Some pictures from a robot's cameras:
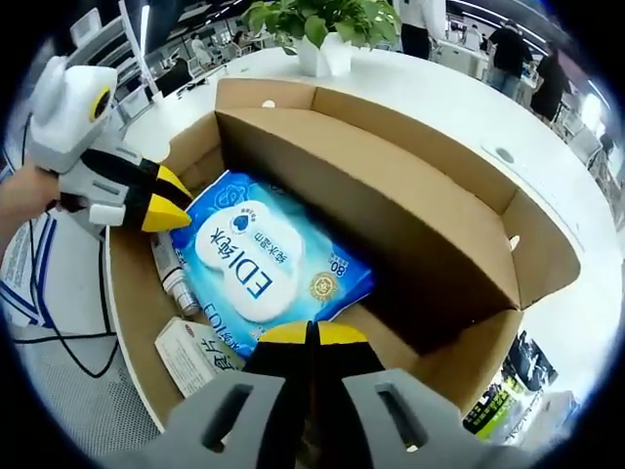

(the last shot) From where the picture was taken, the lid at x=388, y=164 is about thirteen centimetres away.
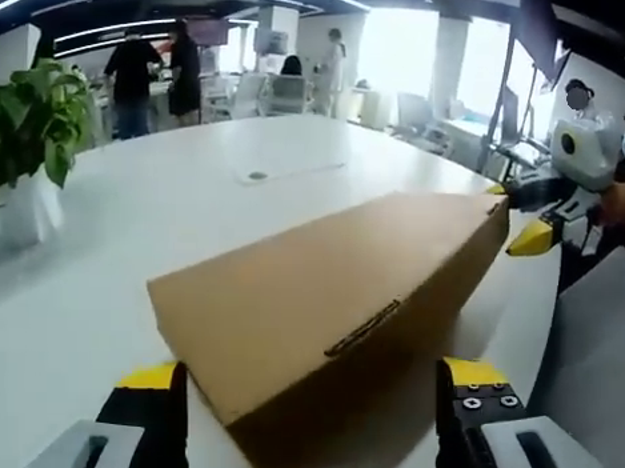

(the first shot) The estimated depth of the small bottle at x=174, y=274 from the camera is fifteen centimetres.
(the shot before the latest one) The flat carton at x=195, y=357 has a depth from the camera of eight centimetres.
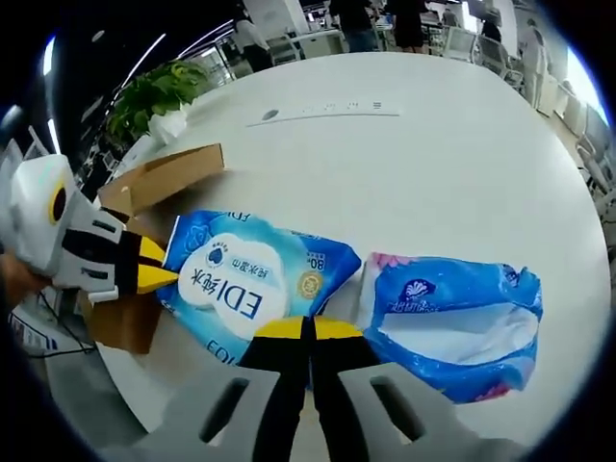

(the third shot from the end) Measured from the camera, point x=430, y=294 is ten centimetres away.
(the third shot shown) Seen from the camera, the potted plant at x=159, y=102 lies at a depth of thirty-nine centimetres.
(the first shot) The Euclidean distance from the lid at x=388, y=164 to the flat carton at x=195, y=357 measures seventeen centimetres.
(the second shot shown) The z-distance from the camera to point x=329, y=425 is nineteen centimetres.
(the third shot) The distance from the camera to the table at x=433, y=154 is twenty centimetres.
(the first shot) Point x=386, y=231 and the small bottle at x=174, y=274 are seventeen centimetres apart.
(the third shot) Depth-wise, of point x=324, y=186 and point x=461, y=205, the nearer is point x=461, y=205.
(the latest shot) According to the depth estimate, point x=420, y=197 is seventeen centimetres from the camera.
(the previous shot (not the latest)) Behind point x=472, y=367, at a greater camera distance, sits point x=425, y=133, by two hundred seventy-six centimetres.
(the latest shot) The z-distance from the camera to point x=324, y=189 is twenty-one centimetres.
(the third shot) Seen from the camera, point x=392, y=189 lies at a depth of nineteen centimetres.
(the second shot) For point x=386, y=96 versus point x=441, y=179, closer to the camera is point x=441, y=179.
